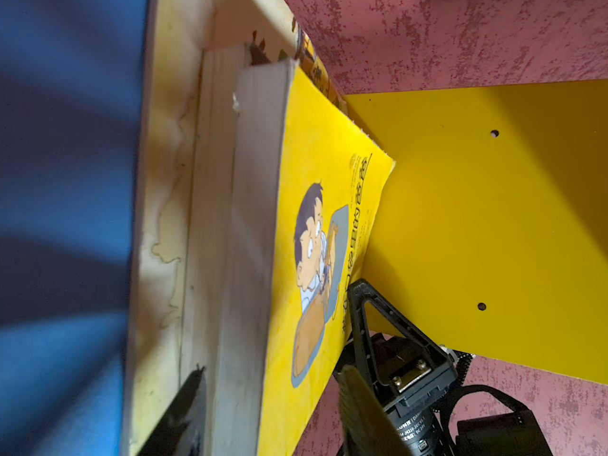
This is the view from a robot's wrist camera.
<question>Is the gripper pointing at the large cream book at (x=213, y=176) tightly enough, meaning within 0.03m?
A: No
B: Yes</question>
<answer>A</answer>
<question>Would moving the gripper 0.1m in its pointing direction leave it still before the large cream book at (x=213, y=176)?
A: No
B: Yes</question>
<answer>A</answer>
